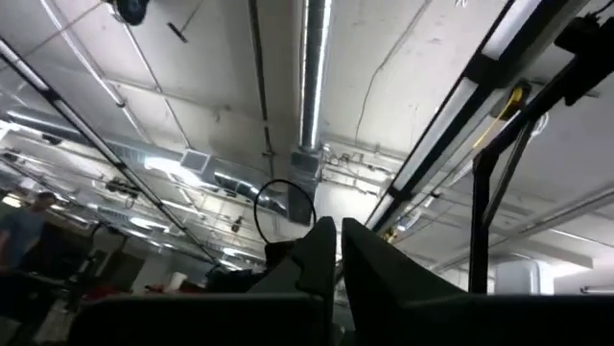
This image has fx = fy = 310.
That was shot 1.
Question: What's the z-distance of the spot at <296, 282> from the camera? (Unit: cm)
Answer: 6.2 cm

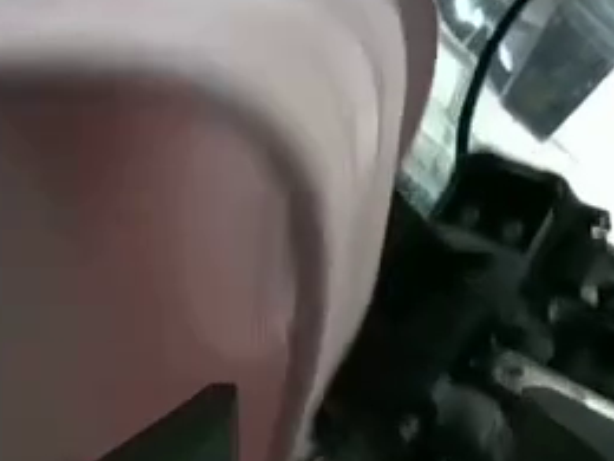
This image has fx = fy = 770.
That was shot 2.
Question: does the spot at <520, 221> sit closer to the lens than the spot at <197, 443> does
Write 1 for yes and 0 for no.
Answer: 0

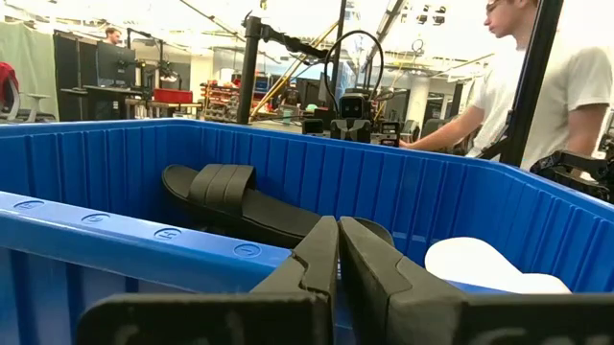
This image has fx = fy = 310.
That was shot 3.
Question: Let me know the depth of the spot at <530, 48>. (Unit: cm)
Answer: 63.2 cm

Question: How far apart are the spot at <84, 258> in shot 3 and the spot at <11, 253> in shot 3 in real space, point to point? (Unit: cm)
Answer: 4.1 cm

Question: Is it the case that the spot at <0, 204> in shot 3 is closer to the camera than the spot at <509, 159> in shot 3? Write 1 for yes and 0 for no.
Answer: 1

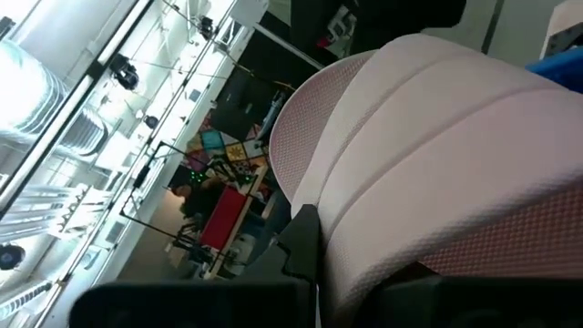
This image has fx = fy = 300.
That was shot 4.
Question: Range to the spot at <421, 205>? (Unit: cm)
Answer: 6.4 cm

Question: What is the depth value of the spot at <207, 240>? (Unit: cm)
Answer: 255.1 cm

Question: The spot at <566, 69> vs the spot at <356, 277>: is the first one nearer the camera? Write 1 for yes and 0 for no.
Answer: 0

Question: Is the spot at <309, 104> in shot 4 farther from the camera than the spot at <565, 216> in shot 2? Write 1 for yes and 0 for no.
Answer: 0

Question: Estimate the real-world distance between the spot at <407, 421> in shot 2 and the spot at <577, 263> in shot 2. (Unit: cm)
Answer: 8.8 cm

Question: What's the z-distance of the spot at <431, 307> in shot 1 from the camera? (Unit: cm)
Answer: 4.3 cm

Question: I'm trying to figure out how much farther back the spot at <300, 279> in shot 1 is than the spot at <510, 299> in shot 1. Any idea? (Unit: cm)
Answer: 2.8 cm

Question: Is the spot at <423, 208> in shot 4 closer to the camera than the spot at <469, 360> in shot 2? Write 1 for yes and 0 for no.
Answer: 1

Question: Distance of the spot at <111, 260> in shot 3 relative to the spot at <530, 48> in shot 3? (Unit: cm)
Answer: 79.7 cm

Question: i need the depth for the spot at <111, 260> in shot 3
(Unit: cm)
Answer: 11.2 cm

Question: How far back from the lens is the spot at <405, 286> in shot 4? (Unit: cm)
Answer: 4.5 cm

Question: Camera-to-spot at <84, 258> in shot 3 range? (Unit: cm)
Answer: 11.4 cm

